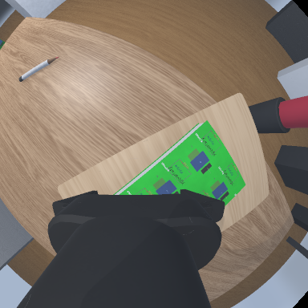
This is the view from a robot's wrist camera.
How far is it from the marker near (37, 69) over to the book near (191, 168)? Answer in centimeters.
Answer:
Looks like 38.2 centimeters.
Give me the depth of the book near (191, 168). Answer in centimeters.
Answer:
It's roughly 19.2 centimeters from the lens.
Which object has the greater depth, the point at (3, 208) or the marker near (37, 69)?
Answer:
The point at (3, 208), by depth.
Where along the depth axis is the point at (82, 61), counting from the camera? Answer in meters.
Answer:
Estimated at 0.196 meters.
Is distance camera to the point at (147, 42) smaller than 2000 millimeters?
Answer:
Yes
